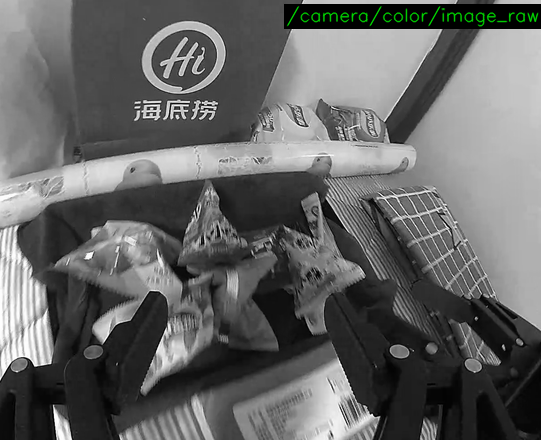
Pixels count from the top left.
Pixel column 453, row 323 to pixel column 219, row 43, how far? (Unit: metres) 0.447
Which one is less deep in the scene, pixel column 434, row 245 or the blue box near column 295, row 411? blue box near column 295, row 411
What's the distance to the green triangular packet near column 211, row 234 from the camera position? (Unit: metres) 0.222
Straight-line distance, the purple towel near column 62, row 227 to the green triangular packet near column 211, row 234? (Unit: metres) 0.154
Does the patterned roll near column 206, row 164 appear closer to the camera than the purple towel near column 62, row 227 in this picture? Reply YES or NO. NO
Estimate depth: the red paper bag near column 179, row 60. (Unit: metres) 0.229
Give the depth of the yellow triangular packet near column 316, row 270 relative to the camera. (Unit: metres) 0.240
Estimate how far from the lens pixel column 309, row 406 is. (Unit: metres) 0.168
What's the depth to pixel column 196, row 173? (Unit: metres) 0.293
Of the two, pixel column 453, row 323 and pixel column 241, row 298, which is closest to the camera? pixel column 241, row 298
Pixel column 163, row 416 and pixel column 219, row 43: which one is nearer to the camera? pixel column 163, row 416
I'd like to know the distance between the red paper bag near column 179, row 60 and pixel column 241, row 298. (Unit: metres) 0.230
